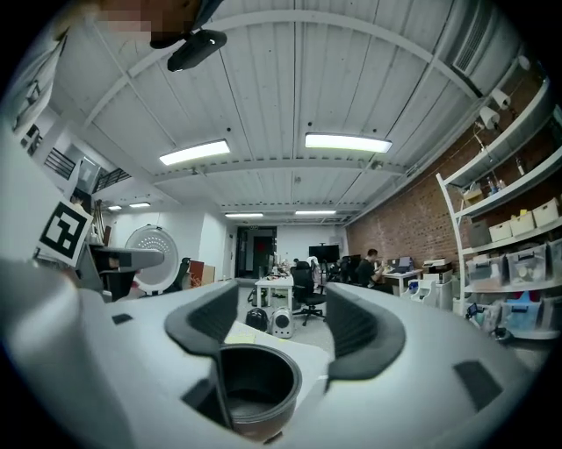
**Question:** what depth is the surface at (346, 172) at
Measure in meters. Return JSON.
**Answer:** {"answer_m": 2.56}

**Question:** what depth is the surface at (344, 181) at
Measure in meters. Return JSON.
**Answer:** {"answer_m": 2.89}

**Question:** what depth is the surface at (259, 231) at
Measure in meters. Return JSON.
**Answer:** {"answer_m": 4.98}

